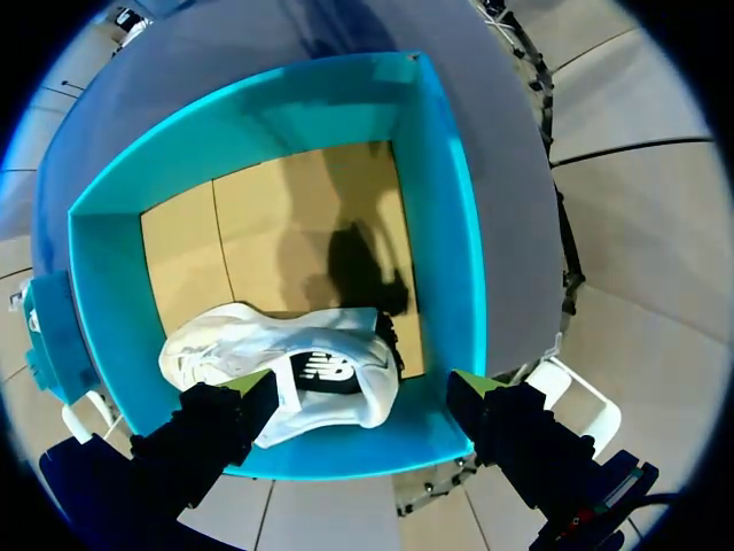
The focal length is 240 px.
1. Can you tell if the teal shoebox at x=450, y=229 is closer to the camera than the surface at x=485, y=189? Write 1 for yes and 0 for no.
1
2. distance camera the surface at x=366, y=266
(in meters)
0.256
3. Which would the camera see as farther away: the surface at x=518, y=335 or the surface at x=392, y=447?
surface at x=518, y=335
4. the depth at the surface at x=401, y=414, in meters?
0.218
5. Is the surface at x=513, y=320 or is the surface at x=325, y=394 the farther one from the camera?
surface at x=513, y=320
